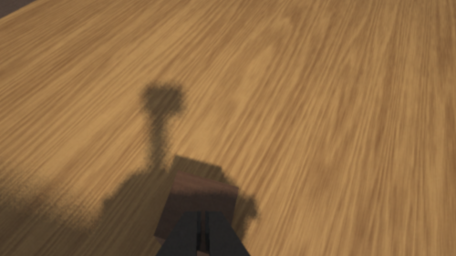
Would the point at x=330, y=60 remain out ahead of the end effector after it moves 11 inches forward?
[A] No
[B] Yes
[A] No
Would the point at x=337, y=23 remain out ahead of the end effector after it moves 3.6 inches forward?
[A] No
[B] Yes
[B] Yes
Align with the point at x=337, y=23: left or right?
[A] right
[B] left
[A] right
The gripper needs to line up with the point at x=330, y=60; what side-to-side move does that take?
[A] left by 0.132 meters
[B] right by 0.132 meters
[B] right by 0.132 meters
